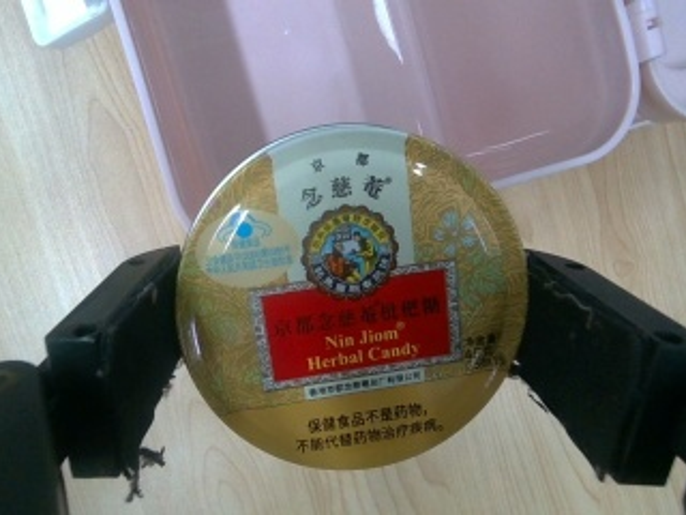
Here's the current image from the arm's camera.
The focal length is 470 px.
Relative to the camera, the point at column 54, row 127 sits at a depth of 23.3 cm.
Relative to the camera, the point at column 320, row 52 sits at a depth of 26.3 cm.
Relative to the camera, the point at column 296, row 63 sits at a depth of 26.0 cm.
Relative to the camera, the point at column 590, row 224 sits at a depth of 31.4 cm.
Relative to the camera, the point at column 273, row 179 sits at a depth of 7.8 cm.
